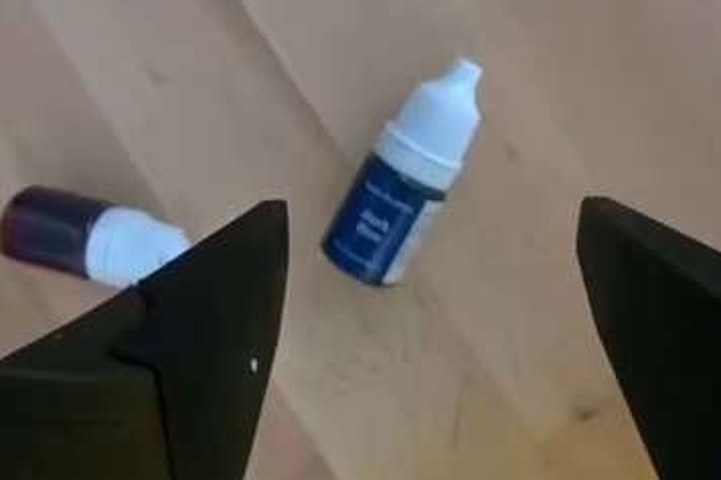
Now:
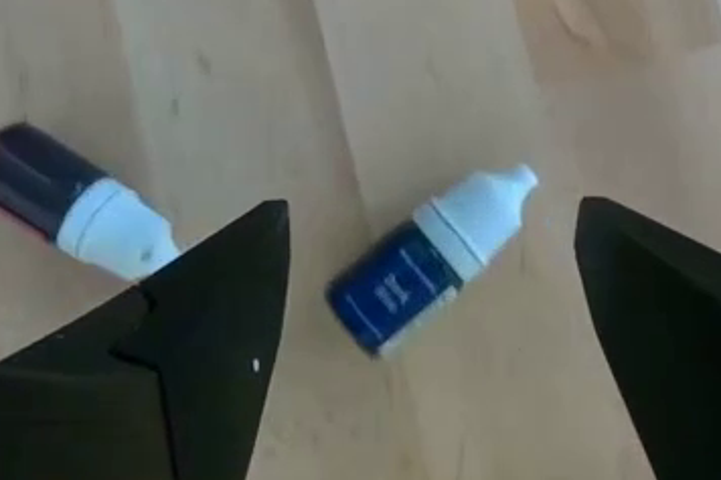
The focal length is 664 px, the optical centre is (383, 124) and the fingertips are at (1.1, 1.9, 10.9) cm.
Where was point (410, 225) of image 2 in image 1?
[372, 159]
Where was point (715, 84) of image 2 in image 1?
out of view
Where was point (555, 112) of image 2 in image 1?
out of view
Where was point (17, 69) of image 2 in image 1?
[17, 146]
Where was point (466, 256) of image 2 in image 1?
[433, 169]
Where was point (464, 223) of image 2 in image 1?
[423, 140]
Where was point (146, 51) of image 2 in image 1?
[106, 87]
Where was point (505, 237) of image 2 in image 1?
[469, 133]
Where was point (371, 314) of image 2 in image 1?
[361, 251]
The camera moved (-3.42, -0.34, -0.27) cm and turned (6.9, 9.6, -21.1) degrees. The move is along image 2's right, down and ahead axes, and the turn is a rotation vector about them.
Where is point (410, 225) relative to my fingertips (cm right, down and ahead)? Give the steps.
Match in image 1: (372, 159)
Lens distortion: small
With the camera's turn undone = (372, 159) rotated by (-6.9, -9.6, 21.1) degrees = (234, 213)
Disparity in x = 234 - 410 = -176 px
Pixels from centre = 234 - 383 = -149 px
Depth = (focal length · move right - pixels from centre · move ahead) / disparity = (664 · (-3.42) - (-149) · (-0.27)) / (-176) = (-2270.88 - 40.23) / (-176) = -2311.11 / (-176) = 13.1 cm
Right of the camera = (x - centre x) · depth / focal length = (410 - 383) · 13.1 / 664 = 0.5 cm
Down from the camera = (y - centre y) · depth / focal length = (225 - 124) · 13.1 / 664 = 2.0 cm
Offset = (right, down, depth) - fingertips = (0.5, 2.0, 13.1) - (1.1, 1.9, 10.9) = (-0.6, 0.1, 2.2) cm
Between the fingers? no
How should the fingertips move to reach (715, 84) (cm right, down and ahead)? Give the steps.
Match in image 1: out of view, so can't triangulate
Depth ≈ 14.4 cm
Right of the camera = (x - centre x) · depth / focal length = (715 - 383) · 14.4 / 664 = 7.2 cm
Down from the camera = (y - centre y) · depth / focal length = (84 - 124) · 14.4 / 664 = -0.9 cm
Offset = (right, down, depth) - fingertips = (7.2, -0.9, 14.4) - (1.1, 1.9, 10.9) = (6.1, -2.8, 3.5) cm
Between the fingers? no
